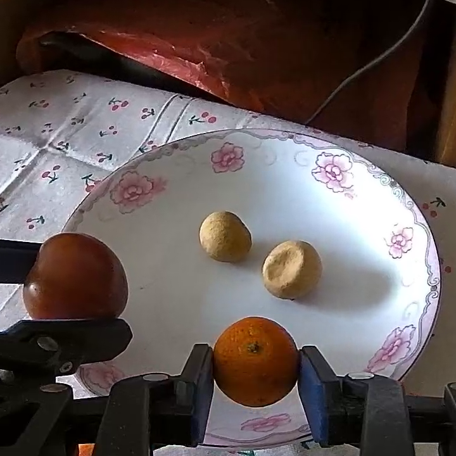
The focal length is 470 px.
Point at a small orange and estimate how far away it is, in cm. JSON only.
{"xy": [256, 360], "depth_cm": 13.9}
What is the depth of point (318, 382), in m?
0.111
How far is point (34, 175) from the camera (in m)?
0.300
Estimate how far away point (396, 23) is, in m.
0.399
